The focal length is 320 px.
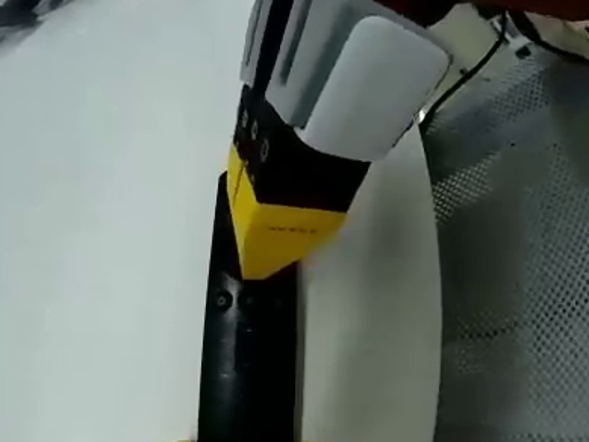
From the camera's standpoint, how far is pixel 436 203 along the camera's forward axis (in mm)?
199

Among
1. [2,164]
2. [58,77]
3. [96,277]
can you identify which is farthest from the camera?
[58,77]

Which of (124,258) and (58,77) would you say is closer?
(124,258)

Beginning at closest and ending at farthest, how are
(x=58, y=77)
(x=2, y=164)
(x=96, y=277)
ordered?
1. (x=96, y=277)
2. (x=2, y=164)
3. (x=58, y=77)

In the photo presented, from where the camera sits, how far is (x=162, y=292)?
0.133 metres

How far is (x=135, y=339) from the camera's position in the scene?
0.395 feet

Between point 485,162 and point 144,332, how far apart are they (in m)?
0.214

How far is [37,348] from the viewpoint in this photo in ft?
0.352

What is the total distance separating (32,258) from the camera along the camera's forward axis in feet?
0.421

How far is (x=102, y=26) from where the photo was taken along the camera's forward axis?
24.9 cm

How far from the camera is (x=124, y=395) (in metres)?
0.108

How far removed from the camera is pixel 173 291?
134 mm

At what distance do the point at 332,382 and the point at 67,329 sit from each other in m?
0.126

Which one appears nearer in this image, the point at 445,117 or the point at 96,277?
the point at 96,277

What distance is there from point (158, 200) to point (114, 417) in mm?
108

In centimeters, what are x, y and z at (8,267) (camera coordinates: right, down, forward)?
(-15.5, 1.7, 12.3)

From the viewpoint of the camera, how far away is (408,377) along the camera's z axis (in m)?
0.132

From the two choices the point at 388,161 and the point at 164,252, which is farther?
the point at 388,161

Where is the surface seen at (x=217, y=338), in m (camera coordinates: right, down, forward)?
(-0.030, 0.046, 0.117)

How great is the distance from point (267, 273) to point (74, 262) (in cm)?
10.0

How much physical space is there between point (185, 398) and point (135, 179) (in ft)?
0.383

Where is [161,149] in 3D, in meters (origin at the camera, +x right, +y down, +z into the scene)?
(-0.075, -0.044, 0.171)

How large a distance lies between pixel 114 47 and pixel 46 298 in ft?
0.747
